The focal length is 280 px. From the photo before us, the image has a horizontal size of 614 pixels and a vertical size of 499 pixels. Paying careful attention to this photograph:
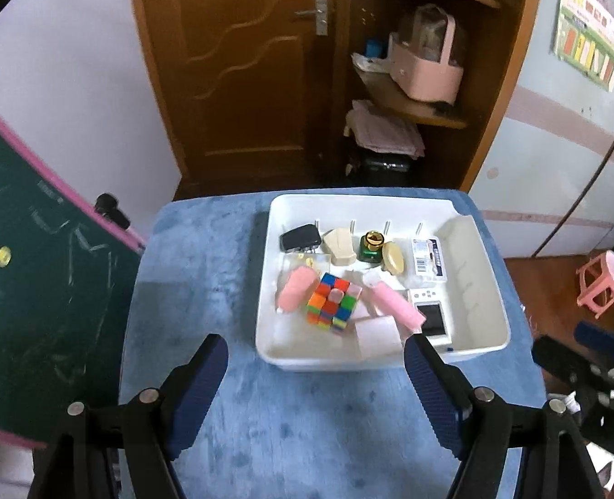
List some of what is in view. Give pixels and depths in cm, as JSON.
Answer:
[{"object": "pink roll", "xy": [294, 288], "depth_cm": 36.9}, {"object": "puzzle cube", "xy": [333, 302], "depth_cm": 33.4}]

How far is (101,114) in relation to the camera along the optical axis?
2.265 feet

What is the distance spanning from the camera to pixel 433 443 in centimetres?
26.8

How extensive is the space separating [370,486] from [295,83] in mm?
1335

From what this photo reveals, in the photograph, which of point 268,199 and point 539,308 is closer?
point 268,199

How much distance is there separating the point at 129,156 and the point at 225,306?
3.026 ft

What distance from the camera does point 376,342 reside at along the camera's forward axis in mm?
327

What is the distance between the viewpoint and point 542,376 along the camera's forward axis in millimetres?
298

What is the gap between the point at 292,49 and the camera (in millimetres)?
950

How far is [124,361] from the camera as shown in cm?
33.1

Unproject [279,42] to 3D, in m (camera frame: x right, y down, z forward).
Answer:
(-0.118, -0.856, 0.919)

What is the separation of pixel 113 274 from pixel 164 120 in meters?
1.00

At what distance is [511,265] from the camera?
118.1 cm

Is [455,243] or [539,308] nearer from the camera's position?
[455,243]

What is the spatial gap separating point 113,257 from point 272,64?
0.99 m

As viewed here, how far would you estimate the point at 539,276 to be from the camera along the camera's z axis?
3.741 feet

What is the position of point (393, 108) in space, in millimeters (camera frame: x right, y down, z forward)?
(241, -402, 693)

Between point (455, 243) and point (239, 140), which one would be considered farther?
point (239, 140)
